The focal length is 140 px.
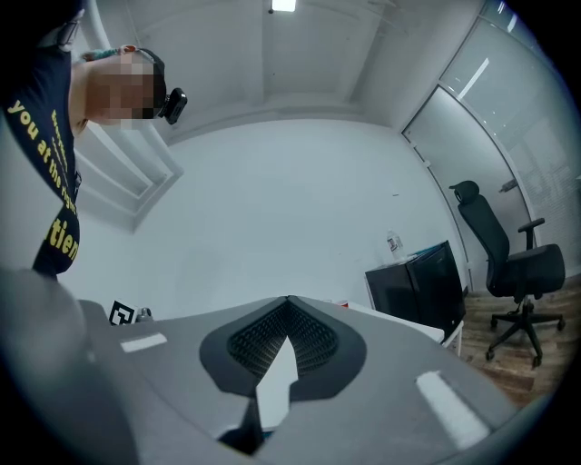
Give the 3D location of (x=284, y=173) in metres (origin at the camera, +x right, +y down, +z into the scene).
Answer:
(-0.045, -0.432, 1.008)

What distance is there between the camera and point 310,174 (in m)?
1.03

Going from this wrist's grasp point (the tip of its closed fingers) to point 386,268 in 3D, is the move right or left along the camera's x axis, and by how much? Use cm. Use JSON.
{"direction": "right", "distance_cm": 50.9}

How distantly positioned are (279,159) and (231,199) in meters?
0.51

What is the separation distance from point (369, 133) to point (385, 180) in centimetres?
73.4

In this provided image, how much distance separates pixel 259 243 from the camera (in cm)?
83.5

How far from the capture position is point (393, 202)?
1.04 meters

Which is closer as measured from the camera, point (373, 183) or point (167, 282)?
point (167, 282)

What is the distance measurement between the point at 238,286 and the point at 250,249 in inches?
9.27

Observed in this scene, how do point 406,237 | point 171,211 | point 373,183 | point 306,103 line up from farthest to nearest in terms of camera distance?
point 306,103 → point 373,183 → point 406,237 → point 171,211

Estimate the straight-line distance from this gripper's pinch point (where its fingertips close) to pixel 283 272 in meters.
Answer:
0.72

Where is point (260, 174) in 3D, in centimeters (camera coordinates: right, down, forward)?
(-22.4, -41.9, 98.7)

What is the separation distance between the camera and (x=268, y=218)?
0.89 metres

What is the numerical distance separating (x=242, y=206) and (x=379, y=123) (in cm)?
224.6

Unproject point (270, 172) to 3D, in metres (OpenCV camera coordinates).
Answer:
(-0.157, -0.446, 1.002)

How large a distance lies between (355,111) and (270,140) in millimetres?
1812

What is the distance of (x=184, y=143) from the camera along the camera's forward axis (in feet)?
3.41

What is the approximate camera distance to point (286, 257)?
827 millimetres

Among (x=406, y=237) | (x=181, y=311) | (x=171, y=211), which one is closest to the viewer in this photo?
(x=181, y=311)

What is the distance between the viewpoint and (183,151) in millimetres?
1010

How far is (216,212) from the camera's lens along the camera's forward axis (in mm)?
865

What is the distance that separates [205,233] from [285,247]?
0.54m

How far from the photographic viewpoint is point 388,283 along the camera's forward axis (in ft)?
1.98

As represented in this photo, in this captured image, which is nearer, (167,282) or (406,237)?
(167,282)

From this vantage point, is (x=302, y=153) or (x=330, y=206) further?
(x=302, y=153)

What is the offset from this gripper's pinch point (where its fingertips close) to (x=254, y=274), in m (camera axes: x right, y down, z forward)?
(-0.206, 0.215, 0.672)

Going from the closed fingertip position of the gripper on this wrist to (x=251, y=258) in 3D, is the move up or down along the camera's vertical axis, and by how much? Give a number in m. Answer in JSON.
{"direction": "down", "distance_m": 0.121}
